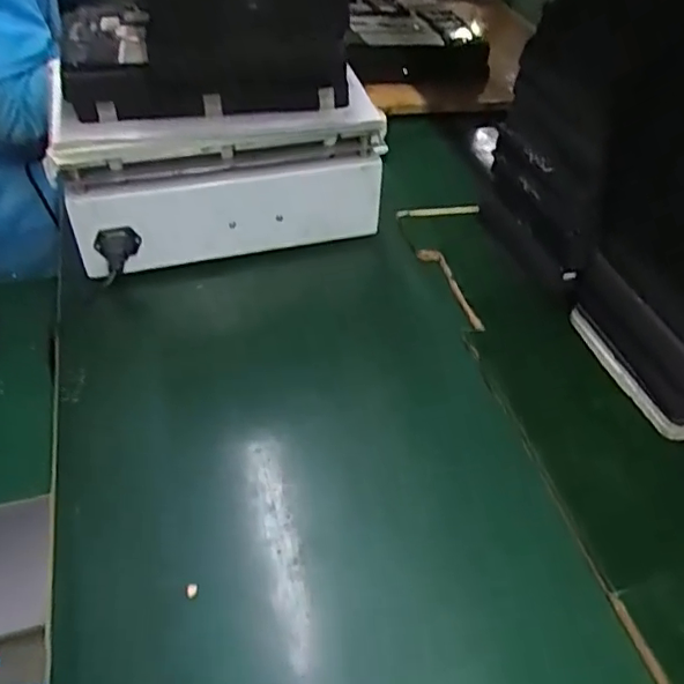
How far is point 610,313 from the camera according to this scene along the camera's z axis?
0.586m

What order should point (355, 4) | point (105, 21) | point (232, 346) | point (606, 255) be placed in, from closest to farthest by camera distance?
point (606, 255), point (105, 21), point (232, 346), point (355, 4)

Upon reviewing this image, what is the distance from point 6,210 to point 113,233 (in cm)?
55.8

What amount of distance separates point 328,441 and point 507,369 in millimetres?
256

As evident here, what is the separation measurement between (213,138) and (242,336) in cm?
23.3

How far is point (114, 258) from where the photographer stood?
1.998 feet

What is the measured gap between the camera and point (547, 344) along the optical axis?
642 millimetres

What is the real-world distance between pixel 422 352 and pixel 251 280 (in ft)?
0.700

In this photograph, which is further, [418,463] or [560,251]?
[418,463]

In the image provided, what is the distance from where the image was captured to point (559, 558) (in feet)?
2.338

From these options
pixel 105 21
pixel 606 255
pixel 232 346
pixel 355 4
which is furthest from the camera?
pixel 355 4

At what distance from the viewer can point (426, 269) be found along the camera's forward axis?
2.349ft

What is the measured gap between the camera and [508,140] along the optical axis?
0.649 meters

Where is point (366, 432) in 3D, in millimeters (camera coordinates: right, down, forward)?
(31, 111, 799)

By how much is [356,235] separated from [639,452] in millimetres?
357

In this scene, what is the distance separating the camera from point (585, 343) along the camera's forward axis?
24.14 inches

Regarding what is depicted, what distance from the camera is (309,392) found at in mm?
786

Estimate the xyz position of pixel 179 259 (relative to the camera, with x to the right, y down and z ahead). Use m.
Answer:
(-0.167, -0.085, 0.671)

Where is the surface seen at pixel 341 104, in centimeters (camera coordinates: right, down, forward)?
(-0.1, -24.1, 65.9)

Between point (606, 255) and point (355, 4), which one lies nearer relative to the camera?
point (606, 255)

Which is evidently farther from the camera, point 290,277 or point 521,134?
point 290,277

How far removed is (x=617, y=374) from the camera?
583 millimetres

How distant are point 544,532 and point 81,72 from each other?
65.8 centimetres
